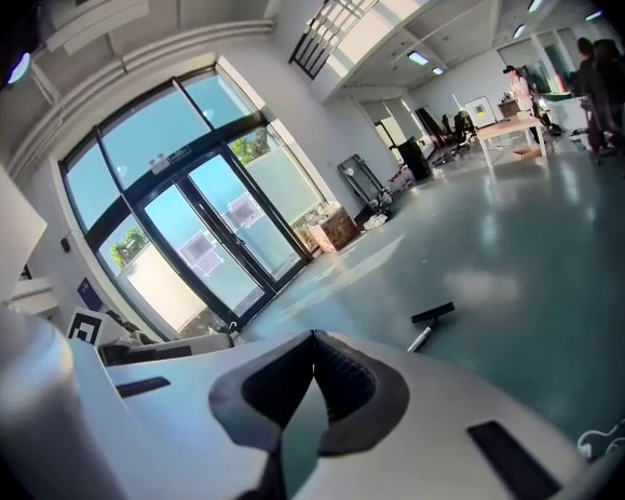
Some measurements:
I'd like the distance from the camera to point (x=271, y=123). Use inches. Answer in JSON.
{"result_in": 98.0}
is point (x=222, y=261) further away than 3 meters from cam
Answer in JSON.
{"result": false}
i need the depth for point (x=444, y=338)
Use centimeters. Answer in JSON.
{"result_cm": 67.6}
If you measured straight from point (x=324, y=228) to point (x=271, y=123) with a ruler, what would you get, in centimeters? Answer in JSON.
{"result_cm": 217.1}
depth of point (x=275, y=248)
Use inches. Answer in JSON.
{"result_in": 104.5}
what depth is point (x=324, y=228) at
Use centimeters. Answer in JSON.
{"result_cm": 249.2}
